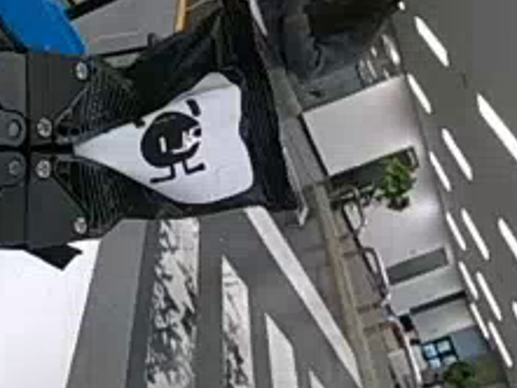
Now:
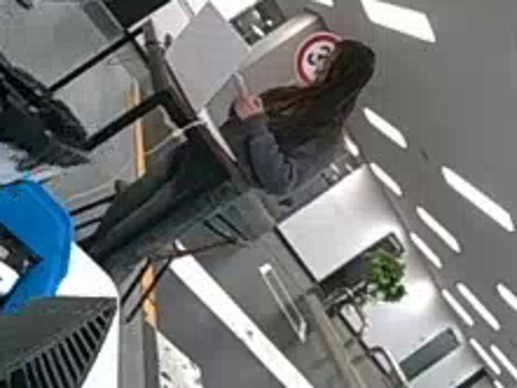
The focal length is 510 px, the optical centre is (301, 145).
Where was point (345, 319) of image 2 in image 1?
[346, 215]
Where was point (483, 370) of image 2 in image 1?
[462, 292]
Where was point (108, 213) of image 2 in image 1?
[136, 62]
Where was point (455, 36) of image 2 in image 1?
out of view
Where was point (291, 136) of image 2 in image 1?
[326, 23]
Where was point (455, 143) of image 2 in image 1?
[498, 77]
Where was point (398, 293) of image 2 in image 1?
[402, 204]
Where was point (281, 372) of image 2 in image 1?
[275, 248]
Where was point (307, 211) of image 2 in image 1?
[335, 107]
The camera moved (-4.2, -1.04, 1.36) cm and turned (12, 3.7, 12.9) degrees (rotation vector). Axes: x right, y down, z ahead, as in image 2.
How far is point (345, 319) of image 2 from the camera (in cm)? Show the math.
Same point in image 1: (346, 215)
Lens distortion: small
Corrected for the turn = (346, 215) rotated by (-12, -3.7, -12.9) degrees = (342, 318)
Parallax in x = 342 − 345 = -3 px, too small to triangulate
Depth by eye ≈ 807.9 cm
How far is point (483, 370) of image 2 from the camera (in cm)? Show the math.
Same point in image 1: (462, 292)
Lens distortion: small
Corrected for the turn = (462, 292) rotated by (-12, -3.7, -12.9) degrees = (480, 371)
Parallax in x = 480 − 483 = -3 px, too small to triangulate
Depth by eye ≈ 832.5 cm
